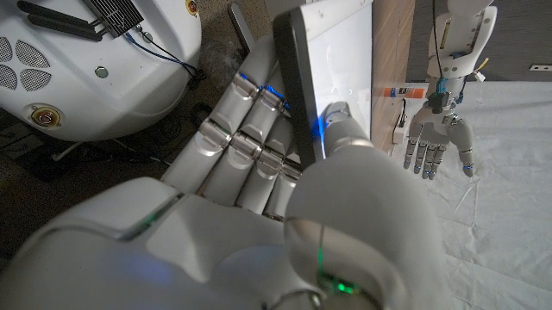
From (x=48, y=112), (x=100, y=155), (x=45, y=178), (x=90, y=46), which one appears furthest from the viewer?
(x=100, y=155)

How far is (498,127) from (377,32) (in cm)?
81.7

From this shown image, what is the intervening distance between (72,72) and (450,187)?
1.281 m

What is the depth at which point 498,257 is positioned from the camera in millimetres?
597

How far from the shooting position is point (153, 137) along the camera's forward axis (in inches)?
38.54

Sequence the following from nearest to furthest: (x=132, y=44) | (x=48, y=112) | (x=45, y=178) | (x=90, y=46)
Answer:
(x=48, y=112) → (x=90, y=46) → (x=132, y=44) → (x=45, y=178)

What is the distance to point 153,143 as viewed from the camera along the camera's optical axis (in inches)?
38.61

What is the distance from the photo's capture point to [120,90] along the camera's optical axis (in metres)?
0.593

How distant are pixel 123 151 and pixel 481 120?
1639 mm

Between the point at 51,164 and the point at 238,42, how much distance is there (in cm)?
107.8

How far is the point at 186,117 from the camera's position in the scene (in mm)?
1085

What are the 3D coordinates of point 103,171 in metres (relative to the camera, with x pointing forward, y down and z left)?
(0.850, 0.050, 0.747)

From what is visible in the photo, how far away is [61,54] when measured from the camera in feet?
1.564

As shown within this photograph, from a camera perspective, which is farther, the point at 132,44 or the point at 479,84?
the point at 479,84

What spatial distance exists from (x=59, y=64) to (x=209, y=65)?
74.4 centimetres

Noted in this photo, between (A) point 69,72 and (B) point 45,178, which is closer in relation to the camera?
(A) point 69,72

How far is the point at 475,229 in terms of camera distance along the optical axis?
654 mm

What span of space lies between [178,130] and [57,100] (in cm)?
59.6

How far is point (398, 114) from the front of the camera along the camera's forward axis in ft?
3.324

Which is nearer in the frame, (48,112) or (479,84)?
(48,112)

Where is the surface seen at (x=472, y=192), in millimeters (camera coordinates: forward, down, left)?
(718, 114, -749)

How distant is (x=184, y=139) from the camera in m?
1.095

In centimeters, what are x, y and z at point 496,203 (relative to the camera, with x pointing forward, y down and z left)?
(67.4, 14.3, -78.8)
